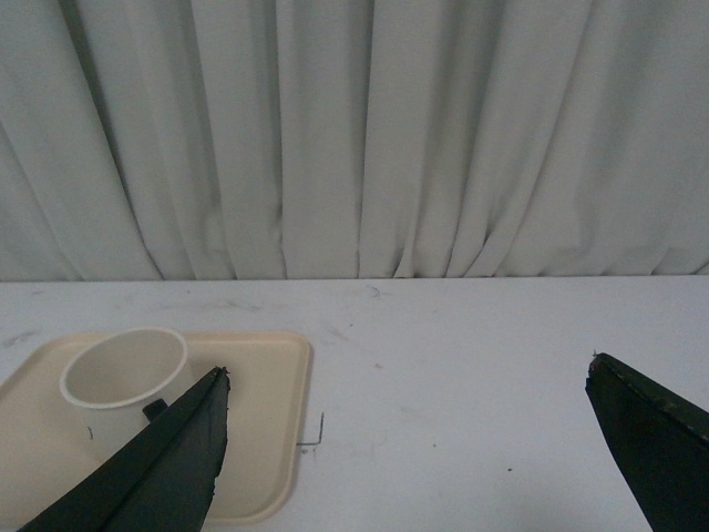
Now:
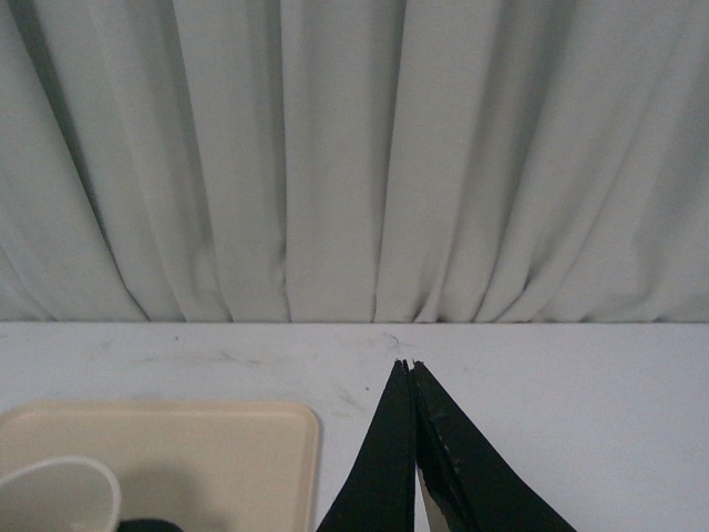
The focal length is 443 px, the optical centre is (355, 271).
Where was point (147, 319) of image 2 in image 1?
[162, 278]
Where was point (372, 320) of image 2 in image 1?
[357, 276]
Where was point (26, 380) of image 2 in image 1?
[62, 324]
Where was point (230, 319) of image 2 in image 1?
[234, 277]
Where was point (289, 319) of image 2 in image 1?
[285, 276]
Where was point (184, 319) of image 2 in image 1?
[194, 277]
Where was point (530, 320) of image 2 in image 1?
[493, 275]
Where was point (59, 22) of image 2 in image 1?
[100, 21]
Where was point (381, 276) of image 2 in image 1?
[362, 233]
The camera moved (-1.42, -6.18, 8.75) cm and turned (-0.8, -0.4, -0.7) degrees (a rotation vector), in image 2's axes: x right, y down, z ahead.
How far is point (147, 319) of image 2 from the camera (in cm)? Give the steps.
Match in image 1: (162, 278)
Lens distortion: small
Without the rotation = (162, 278) rotated by (0.8, 0.4, 0.7) degrees = (166, 269)
Parallax in y = 269 - 319 = -50 px
Pixels from centre = 269 - 271 = -2 px
Depth = (focal length * move down - pixels from centre * move ahead) / parallax = (443 * (-6.18) - (-2) * 8.75) / (-50) = (-2737.74 - (-17.5)) / (-50) = -2720.24 / (-50) = 54.4 cm
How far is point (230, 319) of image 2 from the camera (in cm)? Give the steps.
Match in image 1: (234, 277)
Lens distortion: small
Without the rotation = (234, 277) rotated by (0.8, 0.4, 0.7) degrees = (237, 269)
Parallax in y = 269 - 319 = -50 px
Pixels from centre = 269 - 271 = -2 px
Depth = (focal length * move down - pixels from centre * move ahead) / parallax = (443 * (-6.18) - (-2) * 8.75) / (-50) = (-2737.74 - (-17.5)) / (-50) = -2720.24 / (-50) = 54.4 cm
